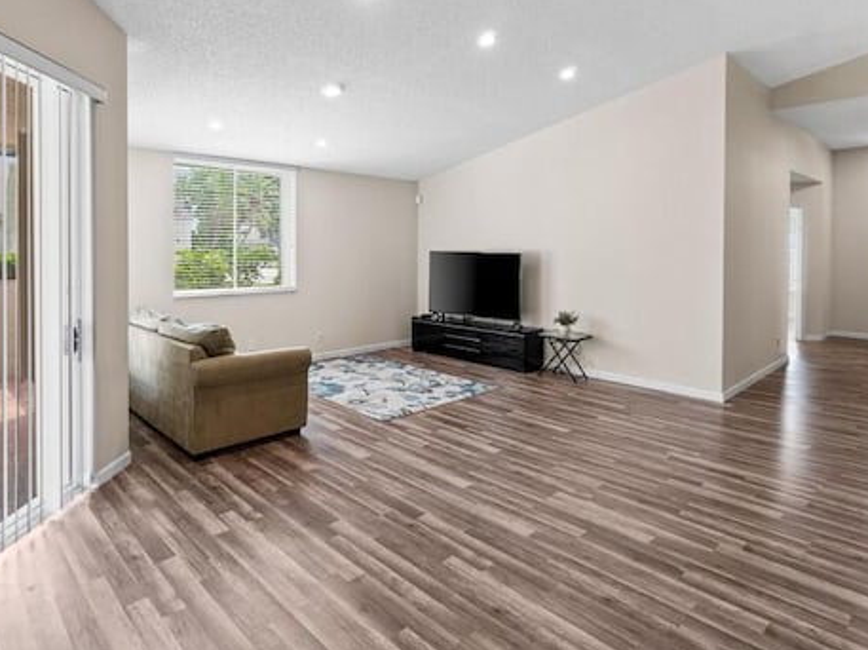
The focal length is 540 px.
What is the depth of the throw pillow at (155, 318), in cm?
436.7
